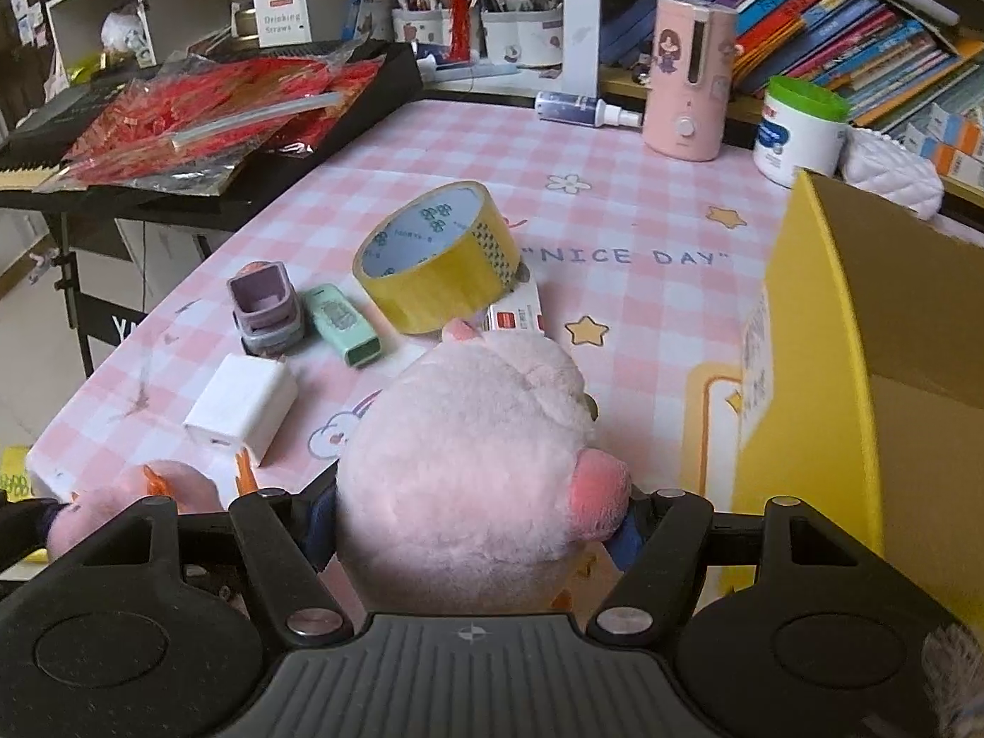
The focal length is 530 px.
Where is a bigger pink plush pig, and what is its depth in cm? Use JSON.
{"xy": [477, 486], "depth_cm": 10.2}
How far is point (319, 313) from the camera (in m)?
0.311
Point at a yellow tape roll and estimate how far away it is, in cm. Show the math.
Position in the image: (442, 257)
Opposite edges: (371, 298), (505, 222)
Size in pixels = √((505 - 371)² + (298 - 222)²) = 154 px
Physical size ≈ 8.8 cm
Distance from the camera = focal length × physical size / size in pixels = 530 × 8.8 / 154 = 30.3 cm
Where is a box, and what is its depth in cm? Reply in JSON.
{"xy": [901, 410], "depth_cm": 25.5}
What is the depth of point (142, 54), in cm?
85.7
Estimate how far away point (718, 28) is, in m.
0.397
